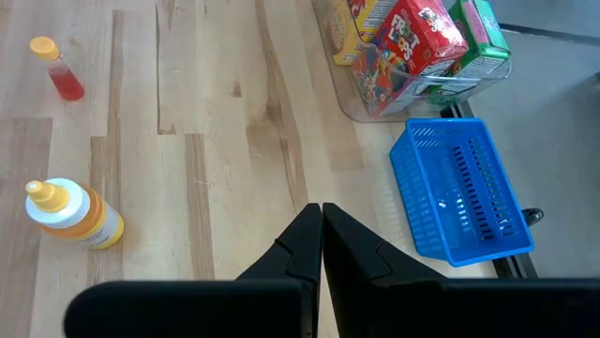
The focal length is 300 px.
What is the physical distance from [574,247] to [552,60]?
1245 mm

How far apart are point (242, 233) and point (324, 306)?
0.10m

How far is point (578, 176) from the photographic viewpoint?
1.58m

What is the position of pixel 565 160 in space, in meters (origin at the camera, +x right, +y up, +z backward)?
(1.418, 0.038, -1.603)

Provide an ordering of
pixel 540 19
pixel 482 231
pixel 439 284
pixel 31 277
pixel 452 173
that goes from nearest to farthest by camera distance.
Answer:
pixel 439 284 → pixel 31 277 → pixel 482 231 → pixel 452 173 → pixel 540 19

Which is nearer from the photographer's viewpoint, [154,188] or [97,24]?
[154,188]

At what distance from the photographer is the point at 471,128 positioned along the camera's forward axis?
35.4 centimetres

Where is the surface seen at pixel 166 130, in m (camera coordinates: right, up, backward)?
(-0.132, 0.037, -0.305)

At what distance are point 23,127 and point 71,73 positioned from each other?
0.208 feet

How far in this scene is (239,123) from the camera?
1.086 ft

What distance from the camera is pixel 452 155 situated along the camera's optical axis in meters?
0.39

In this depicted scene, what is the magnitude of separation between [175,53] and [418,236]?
0.33 metres

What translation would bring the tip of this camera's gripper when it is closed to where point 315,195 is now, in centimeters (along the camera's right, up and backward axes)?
(0.8, -1.2, -21.7)

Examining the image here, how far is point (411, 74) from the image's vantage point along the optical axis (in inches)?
12.22

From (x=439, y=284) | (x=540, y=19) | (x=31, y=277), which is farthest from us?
(x=540, y=19)

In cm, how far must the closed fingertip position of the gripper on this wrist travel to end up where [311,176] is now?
22.5

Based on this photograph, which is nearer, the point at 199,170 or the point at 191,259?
the point at 191,259

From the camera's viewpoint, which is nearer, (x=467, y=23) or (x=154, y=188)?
(x=154, y=188)

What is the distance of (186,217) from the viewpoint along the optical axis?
28.1 cm

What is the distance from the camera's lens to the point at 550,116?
5.594 ft

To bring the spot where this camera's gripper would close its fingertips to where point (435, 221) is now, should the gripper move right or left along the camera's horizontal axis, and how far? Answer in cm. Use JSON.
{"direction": "right", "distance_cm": 12.2}

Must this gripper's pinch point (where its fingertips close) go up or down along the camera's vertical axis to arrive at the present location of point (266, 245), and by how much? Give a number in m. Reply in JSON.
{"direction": "down", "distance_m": 0.056}

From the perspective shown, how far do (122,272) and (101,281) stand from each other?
0.051 feet

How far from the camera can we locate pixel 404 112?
387 millimetres

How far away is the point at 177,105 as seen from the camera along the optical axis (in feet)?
1.04

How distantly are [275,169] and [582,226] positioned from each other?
1828 millimetres

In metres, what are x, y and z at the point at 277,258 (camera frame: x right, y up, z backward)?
(-0.005, -0.020, -0.067)
